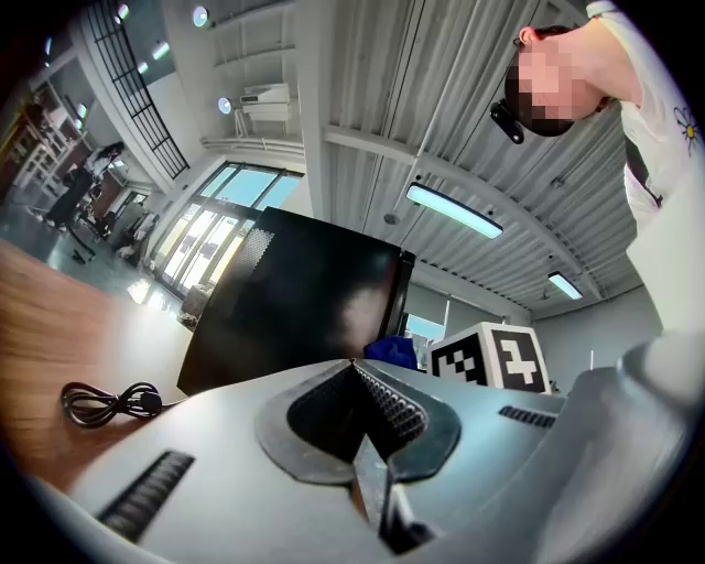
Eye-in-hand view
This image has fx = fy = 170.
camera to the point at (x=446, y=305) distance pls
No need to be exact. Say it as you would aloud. three hundred forty-one centimetres
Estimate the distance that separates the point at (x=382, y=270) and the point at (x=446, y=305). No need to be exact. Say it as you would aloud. three hundred seventy-four centimetres
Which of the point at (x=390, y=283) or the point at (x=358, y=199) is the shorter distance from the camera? the point at (x=390, y=283)
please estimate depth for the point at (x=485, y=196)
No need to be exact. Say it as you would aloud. one hundred forty-four centimetres
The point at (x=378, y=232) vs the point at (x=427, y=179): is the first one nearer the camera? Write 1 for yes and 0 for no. 0
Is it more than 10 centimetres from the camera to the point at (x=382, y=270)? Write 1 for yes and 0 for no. 1
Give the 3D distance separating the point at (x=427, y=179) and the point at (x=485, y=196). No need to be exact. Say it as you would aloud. sixty-nine centimetres
